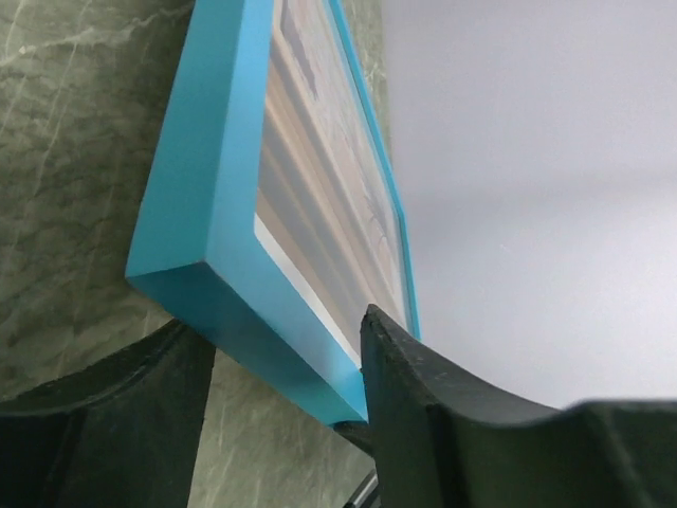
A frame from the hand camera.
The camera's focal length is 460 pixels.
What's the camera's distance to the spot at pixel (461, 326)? Roughly 0.671m.
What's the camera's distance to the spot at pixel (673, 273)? Roughly 0.572m.
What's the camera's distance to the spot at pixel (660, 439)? Roughly 0.034m.
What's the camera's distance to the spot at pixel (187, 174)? Roughly 0.109m.
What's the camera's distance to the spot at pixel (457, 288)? Roughly 0.672m.
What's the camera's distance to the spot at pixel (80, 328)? Roughly 0.194m.
